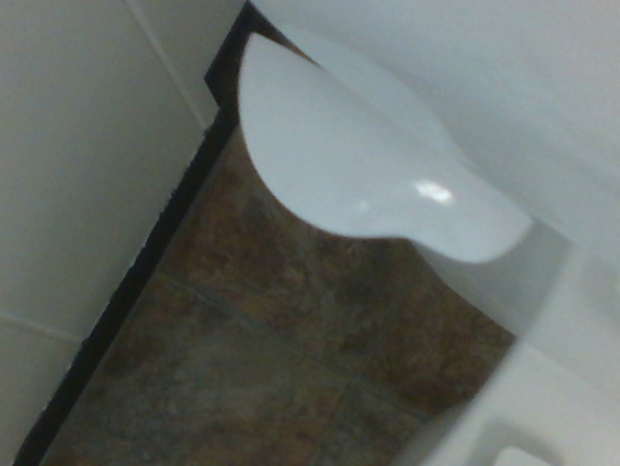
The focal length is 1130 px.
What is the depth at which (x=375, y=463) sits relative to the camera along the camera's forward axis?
731 mm

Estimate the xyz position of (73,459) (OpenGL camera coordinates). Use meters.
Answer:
(-0.156, -0.150, -0.743)

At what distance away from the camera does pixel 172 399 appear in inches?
29.32

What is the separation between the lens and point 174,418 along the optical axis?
2.437 feet

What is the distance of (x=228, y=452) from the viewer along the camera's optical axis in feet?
2.42

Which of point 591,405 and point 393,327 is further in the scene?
point 393,327

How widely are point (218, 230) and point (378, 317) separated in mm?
123

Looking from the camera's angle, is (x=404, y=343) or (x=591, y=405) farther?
(x=404, y=343)

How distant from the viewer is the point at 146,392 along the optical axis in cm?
74.7

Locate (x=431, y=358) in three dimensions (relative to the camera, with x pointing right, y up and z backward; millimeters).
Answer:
(79, -82, -740)

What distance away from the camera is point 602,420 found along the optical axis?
50.9cm

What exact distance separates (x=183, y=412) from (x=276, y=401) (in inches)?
2.44

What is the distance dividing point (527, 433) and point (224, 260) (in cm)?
30.4

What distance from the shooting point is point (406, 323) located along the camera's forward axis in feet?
2.44

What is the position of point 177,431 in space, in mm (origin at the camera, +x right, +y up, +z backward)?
(-87, -131, -741)

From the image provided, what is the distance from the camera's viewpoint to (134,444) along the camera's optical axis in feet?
2.43

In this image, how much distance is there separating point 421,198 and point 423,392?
511 millimetres

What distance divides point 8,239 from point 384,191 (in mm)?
313

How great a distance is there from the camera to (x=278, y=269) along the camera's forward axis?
2.476ft

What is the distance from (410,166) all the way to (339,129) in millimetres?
17
